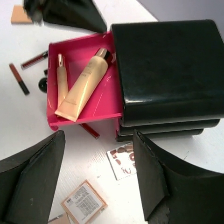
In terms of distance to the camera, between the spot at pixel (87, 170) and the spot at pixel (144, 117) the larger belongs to the spot at pixel (87, 170).
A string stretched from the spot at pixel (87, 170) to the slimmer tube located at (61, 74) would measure 213 mm.
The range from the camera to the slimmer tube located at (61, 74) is 337 mm.
